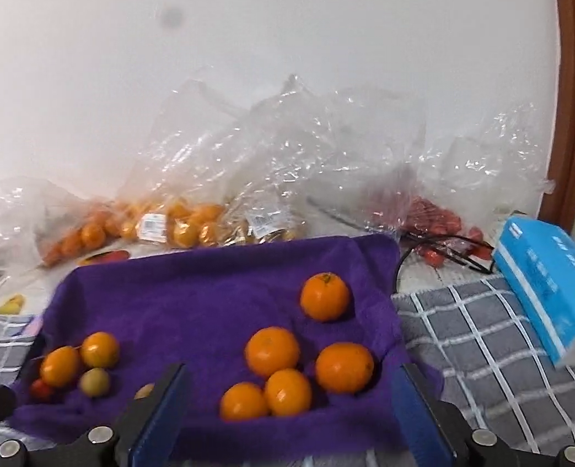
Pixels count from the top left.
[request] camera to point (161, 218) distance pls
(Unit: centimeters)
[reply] 43.5
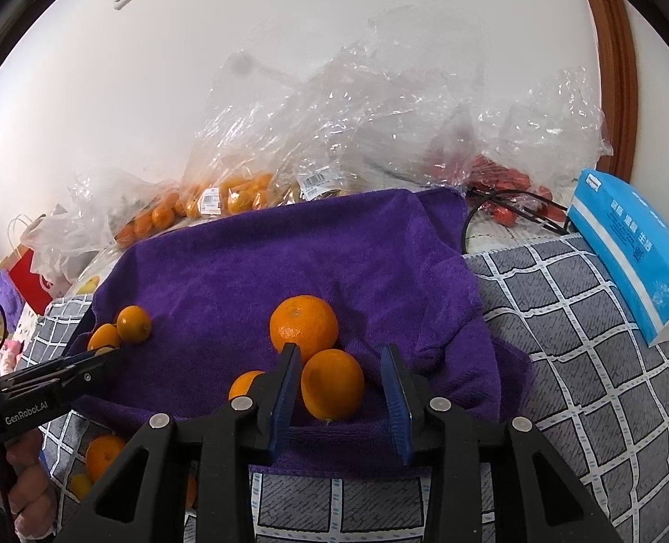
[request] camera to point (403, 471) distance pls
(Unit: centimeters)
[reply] 9.6
